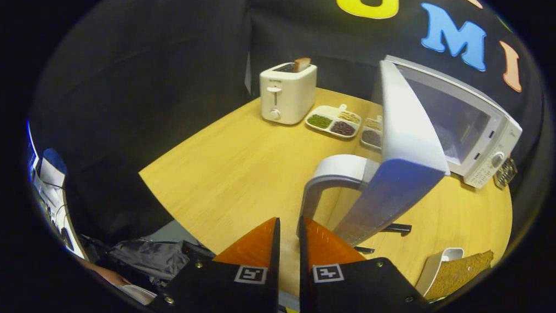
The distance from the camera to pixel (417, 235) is 22.0cm.
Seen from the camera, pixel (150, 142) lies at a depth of 63.7cm.
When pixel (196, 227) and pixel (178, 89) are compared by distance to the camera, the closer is pixel (196, 227).
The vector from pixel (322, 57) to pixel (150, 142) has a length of 88.3cm.
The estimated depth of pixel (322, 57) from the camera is 68.1cm.
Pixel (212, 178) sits 35.5cm from the camera.
